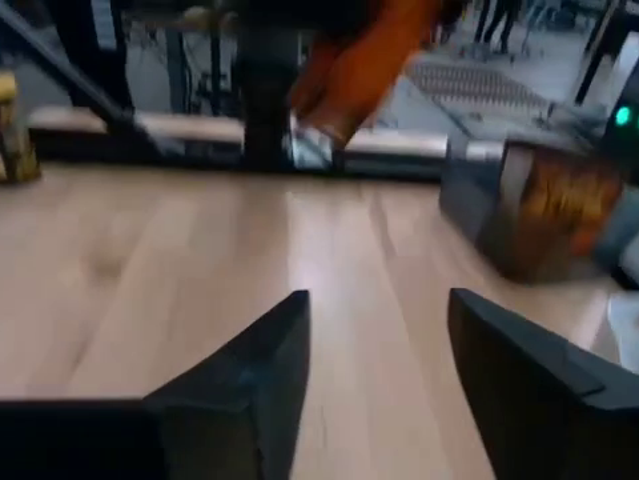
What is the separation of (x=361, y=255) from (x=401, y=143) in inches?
12.81

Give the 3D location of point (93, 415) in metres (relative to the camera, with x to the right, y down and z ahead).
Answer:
(-0.018, 0.014, 0.035)

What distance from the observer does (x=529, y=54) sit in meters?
4.926

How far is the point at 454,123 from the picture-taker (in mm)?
3425

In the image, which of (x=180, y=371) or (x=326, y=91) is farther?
(x=180, y=371)

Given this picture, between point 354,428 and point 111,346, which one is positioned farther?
point 111,346

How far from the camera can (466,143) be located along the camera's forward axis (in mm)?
534

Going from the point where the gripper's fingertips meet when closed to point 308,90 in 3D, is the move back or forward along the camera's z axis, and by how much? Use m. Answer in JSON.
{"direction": "forward", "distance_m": 0.097}

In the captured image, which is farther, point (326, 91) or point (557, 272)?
point (557, 272)

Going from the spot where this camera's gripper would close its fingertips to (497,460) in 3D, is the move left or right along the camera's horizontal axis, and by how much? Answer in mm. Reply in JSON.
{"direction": "right", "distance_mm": 20}

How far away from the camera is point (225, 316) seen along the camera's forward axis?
1.122ft

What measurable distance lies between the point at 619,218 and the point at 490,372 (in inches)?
14.86

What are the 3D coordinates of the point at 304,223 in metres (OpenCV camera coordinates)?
(-0.017, -0.018, 0.473)

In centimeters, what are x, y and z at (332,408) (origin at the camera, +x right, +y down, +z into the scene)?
(0.8, 11.0, 28.0)

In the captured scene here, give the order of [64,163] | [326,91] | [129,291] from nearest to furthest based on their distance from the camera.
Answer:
[326,91]
[129,291]
[64,163]

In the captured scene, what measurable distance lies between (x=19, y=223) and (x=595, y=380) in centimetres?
49.1

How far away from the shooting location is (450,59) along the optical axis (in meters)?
4.853

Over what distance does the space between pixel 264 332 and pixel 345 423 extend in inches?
8.62

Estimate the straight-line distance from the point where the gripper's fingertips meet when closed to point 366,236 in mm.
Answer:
354

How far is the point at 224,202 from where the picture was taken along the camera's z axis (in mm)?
496

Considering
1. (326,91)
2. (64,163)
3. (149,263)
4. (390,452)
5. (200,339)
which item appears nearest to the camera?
(326,91)

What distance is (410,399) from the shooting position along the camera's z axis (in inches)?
11.46

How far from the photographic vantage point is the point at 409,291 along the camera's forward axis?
1.275 ft

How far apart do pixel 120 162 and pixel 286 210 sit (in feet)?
0.738

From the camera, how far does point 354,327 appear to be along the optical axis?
345 mm

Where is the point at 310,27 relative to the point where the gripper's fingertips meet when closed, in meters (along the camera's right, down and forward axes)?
(-0.018, -0.108, 0.073)

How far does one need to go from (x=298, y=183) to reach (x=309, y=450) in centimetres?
35.9
